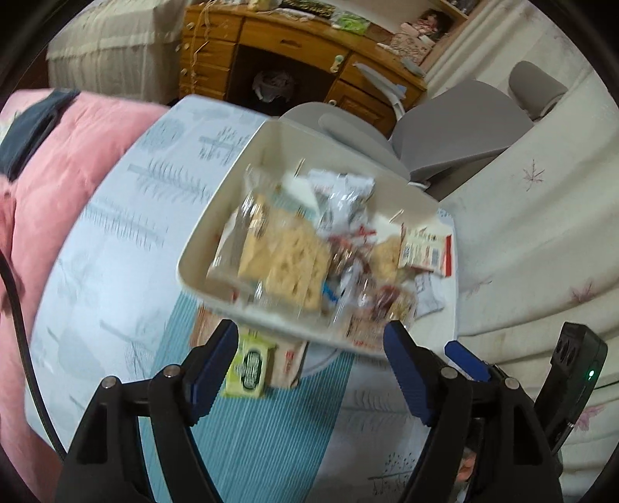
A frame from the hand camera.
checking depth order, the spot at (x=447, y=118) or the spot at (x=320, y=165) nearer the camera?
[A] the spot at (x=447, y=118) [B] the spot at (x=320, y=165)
B
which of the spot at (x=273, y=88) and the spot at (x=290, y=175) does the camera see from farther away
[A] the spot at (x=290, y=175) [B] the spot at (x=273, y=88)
B
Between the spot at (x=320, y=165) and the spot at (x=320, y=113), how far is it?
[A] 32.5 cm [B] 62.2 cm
B
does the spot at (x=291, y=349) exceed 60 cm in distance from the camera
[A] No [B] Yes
A
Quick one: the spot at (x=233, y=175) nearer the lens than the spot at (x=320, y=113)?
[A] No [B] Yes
B
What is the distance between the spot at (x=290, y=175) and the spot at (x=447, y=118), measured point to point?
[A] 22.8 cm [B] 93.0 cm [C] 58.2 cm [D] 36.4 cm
C
